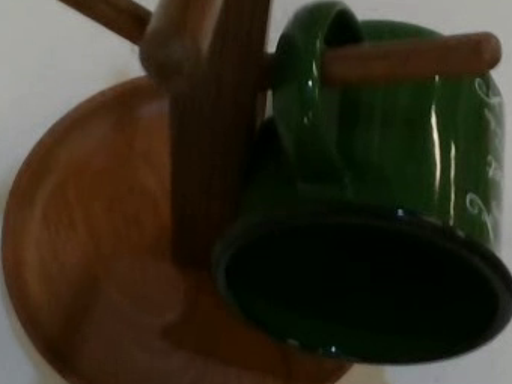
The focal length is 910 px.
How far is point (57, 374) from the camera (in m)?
0.342
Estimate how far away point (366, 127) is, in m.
0.254
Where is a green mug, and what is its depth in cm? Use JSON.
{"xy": [359, 253], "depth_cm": 31.0}
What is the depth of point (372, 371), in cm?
36.3
